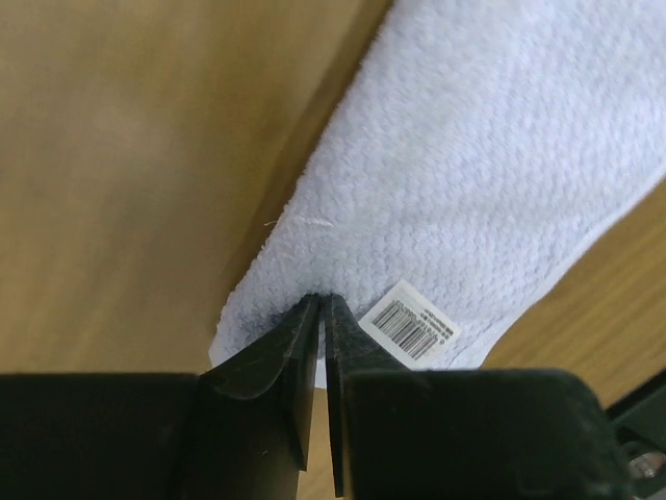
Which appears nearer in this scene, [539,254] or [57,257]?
[57,257]

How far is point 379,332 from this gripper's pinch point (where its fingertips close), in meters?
0.03

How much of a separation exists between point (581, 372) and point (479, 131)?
0.506 ft

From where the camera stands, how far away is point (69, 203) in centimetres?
11.7

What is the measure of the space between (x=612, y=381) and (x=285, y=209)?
8.12 inches

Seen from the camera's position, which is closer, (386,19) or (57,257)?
(386,19)

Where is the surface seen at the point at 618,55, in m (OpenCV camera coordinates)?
(0.084, -0.060, 0.120)

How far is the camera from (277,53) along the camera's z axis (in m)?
0.10

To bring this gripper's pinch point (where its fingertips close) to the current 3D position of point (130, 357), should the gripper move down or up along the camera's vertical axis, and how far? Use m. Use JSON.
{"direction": "down", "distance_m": 0.022}

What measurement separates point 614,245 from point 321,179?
0.412 ft

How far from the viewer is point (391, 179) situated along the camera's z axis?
12.8cm

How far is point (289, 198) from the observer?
0.420ft

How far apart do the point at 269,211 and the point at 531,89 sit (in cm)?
8.8

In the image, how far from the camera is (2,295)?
0.423ft

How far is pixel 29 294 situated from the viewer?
131 mm

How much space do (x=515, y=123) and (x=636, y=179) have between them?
5.6 cm

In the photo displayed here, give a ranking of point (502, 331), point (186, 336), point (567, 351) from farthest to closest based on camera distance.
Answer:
point (567, 351) → point (502, 331) → point (186, 336)

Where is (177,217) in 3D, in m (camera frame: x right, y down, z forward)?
(-0.049, -0.012, 0.125)

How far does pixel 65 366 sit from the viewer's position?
149 millimetres

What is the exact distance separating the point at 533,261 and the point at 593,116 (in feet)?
0.18

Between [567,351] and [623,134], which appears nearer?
[623,134]

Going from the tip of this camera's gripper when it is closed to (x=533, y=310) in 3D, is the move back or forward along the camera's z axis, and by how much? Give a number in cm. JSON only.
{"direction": "forward", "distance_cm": 2.7}

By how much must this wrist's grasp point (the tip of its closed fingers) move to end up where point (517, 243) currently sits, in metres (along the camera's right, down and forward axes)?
(0.074, -0.021, 0.002)

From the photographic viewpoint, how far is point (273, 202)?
128mm

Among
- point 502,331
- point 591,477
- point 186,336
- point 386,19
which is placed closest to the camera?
point 591,477

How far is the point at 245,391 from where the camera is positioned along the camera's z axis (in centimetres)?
6.7

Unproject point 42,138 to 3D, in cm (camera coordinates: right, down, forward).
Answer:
(-7.7, -3.1, 10.6)
